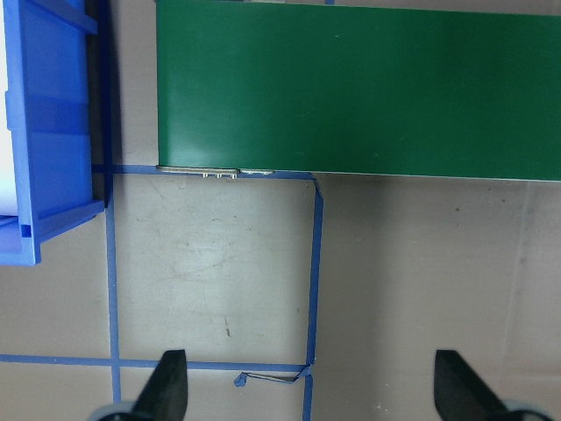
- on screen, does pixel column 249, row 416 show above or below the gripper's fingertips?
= below
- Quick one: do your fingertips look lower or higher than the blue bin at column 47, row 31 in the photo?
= lower
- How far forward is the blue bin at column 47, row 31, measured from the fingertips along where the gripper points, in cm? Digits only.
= 21.6
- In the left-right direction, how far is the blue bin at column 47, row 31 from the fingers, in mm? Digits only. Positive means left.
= 220
